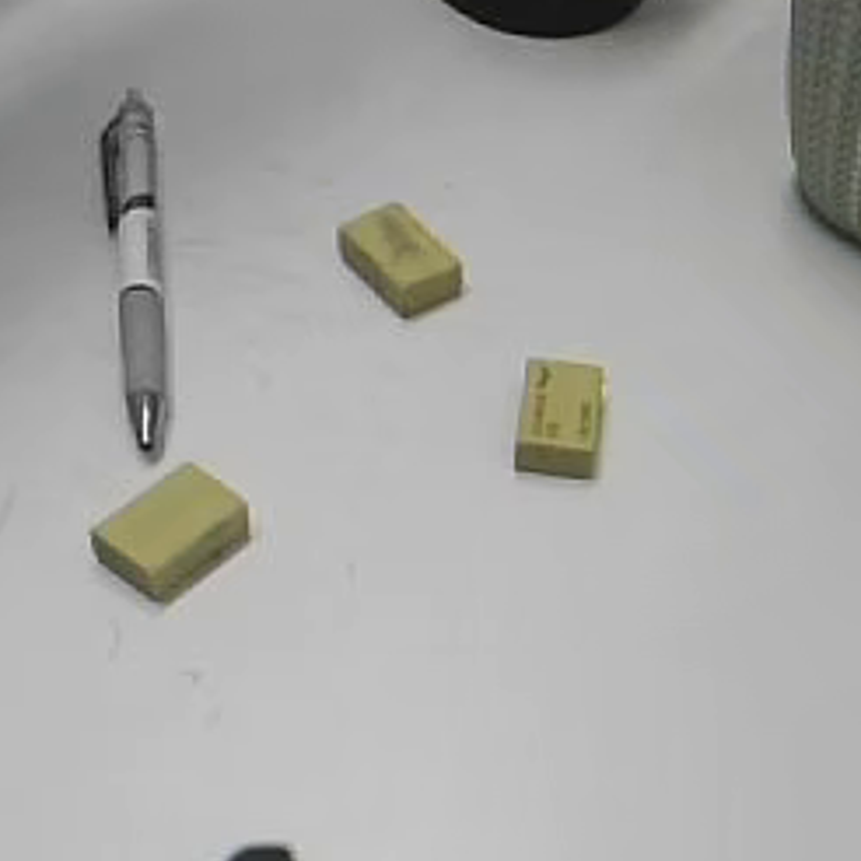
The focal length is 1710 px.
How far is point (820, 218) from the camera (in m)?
0.530
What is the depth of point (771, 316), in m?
0.500
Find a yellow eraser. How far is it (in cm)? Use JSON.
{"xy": [187, 519], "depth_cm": 41.6}
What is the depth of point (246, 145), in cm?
51.9
